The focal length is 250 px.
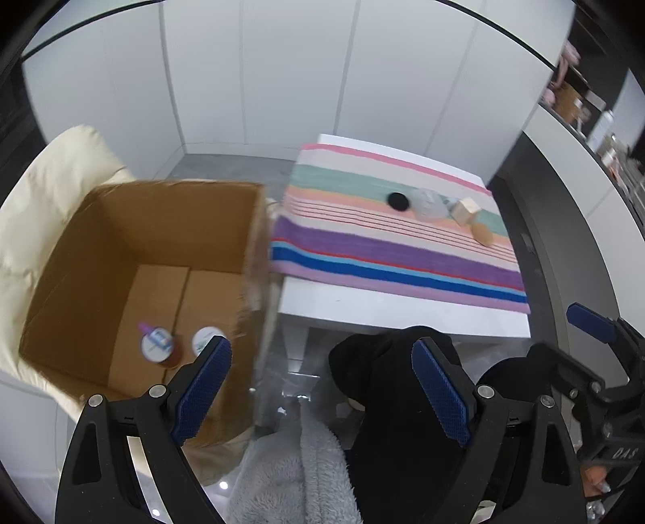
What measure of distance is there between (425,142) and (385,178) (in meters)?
0.715

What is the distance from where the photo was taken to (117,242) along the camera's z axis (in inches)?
13.35

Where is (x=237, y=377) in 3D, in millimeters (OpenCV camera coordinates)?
(-74, 93, 197)

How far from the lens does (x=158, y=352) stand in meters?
0.290

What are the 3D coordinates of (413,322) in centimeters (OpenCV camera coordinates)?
(15.7, 8.4, 39.5)

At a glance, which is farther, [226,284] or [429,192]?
[429,192]

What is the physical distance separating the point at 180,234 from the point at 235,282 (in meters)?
0.136

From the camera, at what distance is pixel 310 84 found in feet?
2.847

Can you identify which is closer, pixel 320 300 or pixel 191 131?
pixel 320 300

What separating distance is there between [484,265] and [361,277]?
30.9 centimetres

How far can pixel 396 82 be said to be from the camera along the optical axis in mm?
793

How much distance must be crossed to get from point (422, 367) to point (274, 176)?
1.246m

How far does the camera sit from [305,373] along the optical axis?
0.762 m

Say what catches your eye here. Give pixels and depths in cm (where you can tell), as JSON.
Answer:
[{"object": "cream chair", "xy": [36, 194]}, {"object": "open box", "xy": [72, 257]}, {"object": "black disc", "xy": [398, 201], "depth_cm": 52.4}, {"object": "brown jar", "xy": [159, 350], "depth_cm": 29.1}, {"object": "striped cloth", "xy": [403, 257], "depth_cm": 45.7}, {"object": "white round tin", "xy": [205, 338]}]

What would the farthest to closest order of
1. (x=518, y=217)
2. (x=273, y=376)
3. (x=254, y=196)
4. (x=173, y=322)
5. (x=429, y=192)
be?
1. (x=518, y=217)
2. (x=273, y=376)
3. (x=429, y=192)
4. (x=173, y=322)
5. (x=254, y=196)

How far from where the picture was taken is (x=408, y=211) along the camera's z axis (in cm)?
52.2

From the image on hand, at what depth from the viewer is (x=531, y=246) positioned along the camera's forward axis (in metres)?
1.228

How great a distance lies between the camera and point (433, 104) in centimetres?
84.5
